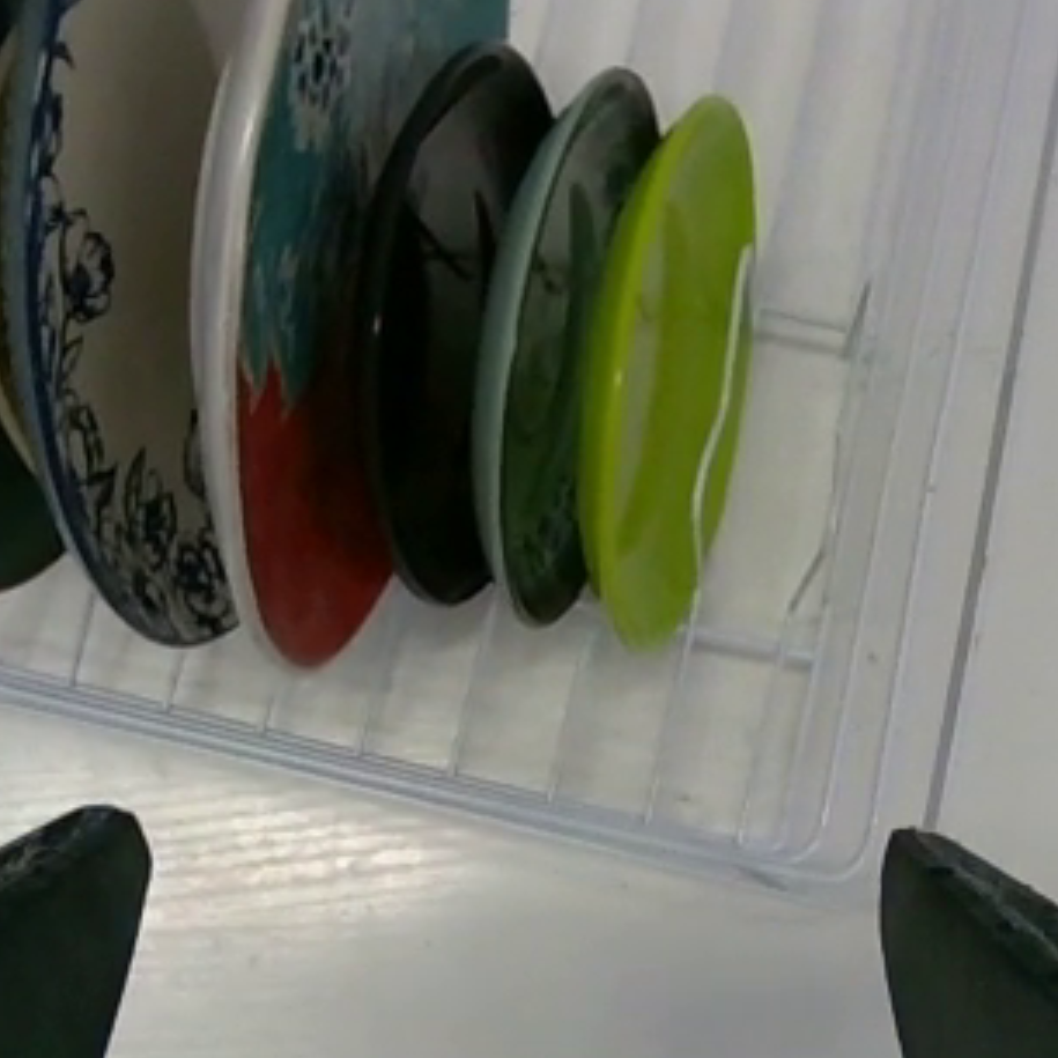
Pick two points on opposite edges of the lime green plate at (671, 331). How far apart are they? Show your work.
Physical span ≈ 14.0 cm
Edge pixels: (653, 648), (678, 121)
Apparent span = sqrt((678 - 653)^2 + (648 - 121)^2) = 528 px
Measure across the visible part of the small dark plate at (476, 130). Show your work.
Physical span ≈ 13.2 cm
Edge pixels: (404, 580), (477, 47)
Apparent span = sqrt((477 - 404)^2 + (580 - 47)^2) = 538 px
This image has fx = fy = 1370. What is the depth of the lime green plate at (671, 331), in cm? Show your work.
Distance from the camera = focal length * physical span / apparent span = 1370 * 14.0 / 528 = 36.3 cm
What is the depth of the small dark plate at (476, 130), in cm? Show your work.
Distance from the camera = focal length * physical span / apparent span = 1370 * 13.2 / 538 = 33.6 cm
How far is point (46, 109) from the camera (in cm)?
25.6
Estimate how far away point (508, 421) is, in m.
0.31
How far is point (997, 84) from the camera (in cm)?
48.7
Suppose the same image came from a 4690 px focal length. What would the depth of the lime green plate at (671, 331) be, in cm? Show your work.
Distance from the camera = focal length * physical span / apparent span = 4690 * 14.0 / 528 = 124.4 cm
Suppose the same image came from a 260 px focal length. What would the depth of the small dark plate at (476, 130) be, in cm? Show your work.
Distance from the camera = focal length * physical span / apparent span = 260 * 13.2 / 538 = 6.4 cm
